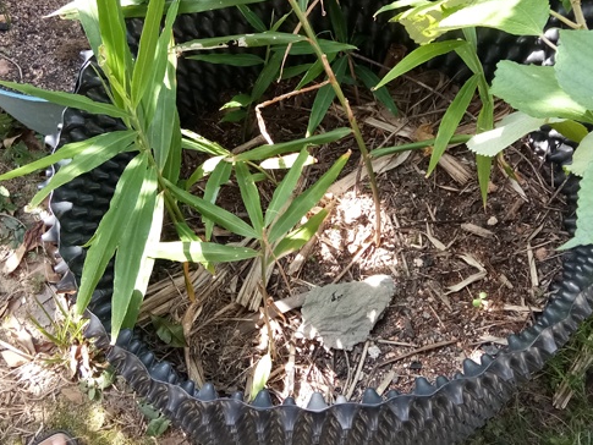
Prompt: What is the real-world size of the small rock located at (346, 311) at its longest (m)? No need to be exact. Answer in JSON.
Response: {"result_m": 0.10}

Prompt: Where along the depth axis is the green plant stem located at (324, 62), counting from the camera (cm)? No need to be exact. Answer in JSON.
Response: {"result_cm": 94}

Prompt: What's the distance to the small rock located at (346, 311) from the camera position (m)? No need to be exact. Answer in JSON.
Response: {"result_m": 1.03}

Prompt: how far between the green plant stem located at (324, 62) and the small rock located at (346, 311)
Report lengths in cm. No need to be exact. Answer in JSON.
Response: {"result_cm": 25}

